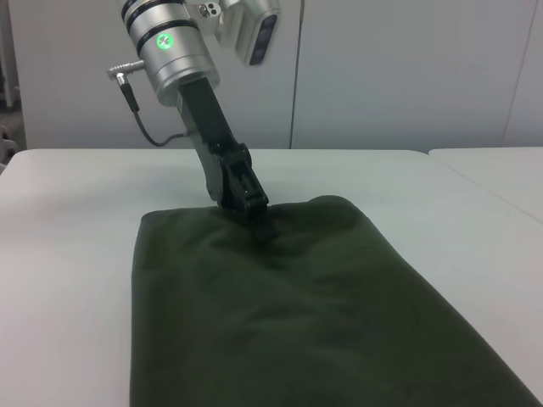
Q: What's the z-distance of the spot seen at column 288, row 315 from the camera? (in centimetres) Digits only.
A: 35.9
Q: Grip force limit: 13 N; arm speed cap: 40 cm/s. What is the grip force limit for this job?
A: 13 N
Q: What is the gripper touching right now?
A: A dark green cloth
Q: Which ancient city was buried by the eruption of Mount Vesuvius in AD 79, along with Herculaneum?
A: Pompeii
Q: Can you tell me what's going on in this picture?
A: A robot arm with a black gripper is touching the edge of a dark green piece of fabric lying on a white table, with grey panels behind it.
